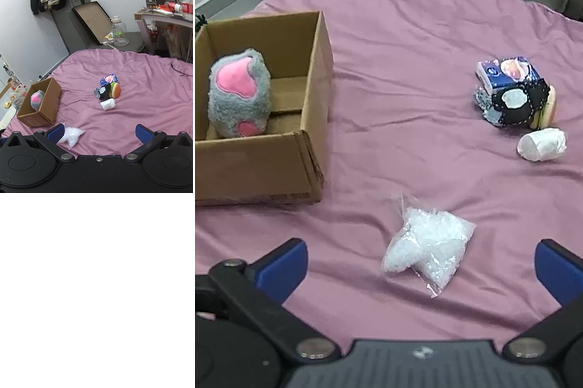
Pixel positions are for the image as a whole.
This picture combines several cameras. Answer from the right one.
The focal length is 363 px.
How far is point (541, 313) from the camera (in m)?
0.272
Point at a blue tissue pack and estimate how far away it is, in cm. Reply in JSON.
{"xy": [502, 73], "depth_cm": 45.3}
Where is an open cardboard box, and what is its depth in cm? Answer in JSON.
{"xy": [290, 167], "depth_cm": 28.4}
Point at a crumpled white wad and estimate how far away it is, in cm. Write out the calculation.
Pixel: (543, 145)
Endpoints: (538, 130), (546, 161)
Size in pixels = √((546 − 538)² + (161 − 130)²) = 32 px
True size ≈ 3.3 cm
Depth = focal length × true size / size in pixels = 363 × 3.3 / 32 = 37.4 cm
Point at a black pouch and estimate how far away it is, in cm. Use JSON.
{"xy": [517, 104], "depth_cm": 38.9}
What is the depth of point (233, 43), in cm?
39.0
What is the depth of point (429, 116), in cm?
41.0
